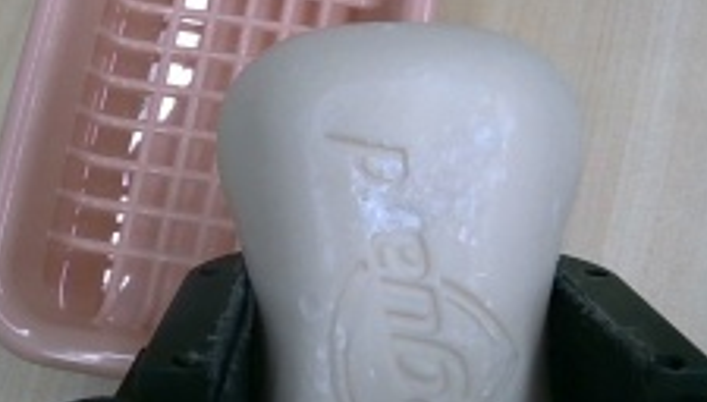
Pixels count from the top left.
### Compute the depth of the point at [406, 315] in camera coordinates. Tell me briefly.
About 7.2 cm from the camera.

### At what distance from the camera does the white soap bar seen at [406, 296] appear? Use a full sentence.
The white soap bar seen at [406, 296] sits about 7.3 cm away.

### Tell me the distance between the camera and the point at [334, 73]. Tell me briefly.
8.0 cm, roughly.

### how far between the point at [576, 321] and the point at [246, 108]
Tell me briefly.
About 4.6 cm.

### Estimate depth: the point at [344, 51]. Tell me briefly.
Somewhere near 8.2 cm.

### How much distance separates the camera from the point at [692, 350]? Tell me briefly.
I'd estimate 7.0 cm.

